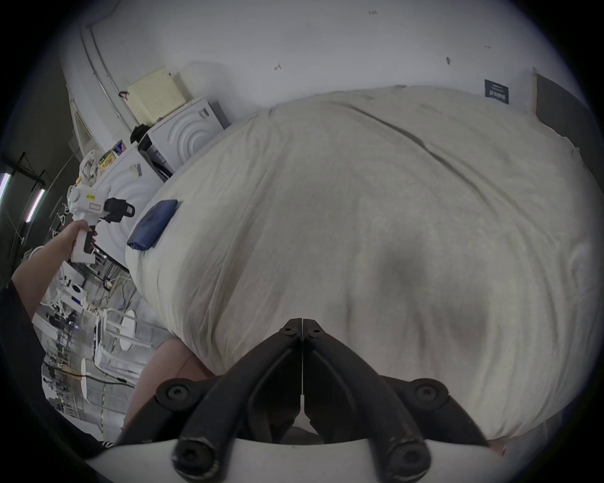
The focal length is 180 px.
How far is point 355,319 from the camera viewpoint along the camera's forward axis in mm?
144

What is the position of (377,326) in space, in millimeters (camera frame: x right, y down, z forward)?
(65, 73, 134)

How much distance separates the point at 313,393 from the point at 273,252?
0.166 metres

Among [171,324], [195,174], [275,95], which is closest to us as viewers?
[171,324]

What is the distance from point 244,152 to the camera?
467 mm

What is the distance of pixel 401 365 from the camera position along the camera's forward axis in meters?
0.109

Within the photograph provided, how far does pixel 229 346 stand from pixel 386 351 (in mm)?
162

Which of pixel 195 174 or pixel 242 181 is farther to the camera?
pixel 195 174

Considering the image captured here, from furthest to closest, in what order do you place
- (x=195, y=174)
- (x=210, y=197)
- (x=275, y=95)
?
(x=275, y=95) → (x=195, y=174) → (x=210, y=197)

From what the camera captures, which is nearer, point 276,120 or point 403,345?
point 403,345

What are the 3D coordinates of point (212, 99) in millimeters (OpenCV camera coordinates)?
(-741, -1178, 1052)

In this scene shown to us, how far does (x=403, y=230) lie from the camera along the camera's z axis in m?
0.174

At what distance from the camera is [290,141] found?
391 millimetres

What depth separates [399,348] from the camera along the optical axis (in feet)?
0.385

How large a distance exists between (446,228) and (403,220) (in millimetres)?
53

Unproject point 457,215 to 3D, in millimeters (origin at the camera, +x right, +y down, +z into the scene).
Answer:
(181, -30, 155)

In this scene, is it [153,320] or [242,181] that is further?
[153,320]

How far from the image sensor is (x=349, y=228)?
0.656 ft

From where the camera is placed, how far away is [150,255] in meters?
0.363

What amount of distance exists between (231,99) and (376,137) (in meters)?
1.365

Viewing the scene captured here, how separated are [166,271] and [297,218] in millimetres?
283

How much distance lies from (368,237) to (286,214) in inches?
4.63

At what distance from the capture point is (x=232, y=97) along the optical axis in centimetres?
100.6
